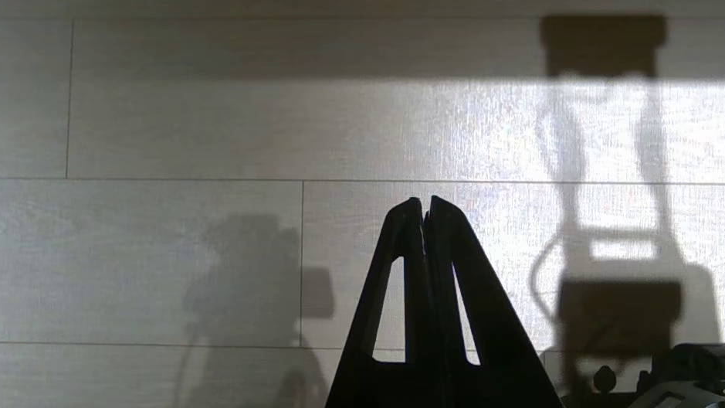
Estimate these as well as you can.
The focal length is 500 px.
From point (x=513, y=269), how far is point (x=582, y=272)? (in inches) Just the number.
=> 3.1
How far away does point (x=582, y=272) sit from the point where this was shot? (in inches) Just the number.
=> 22.3
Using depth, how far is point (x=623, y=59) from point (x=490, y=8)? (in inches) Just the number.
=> 6.5
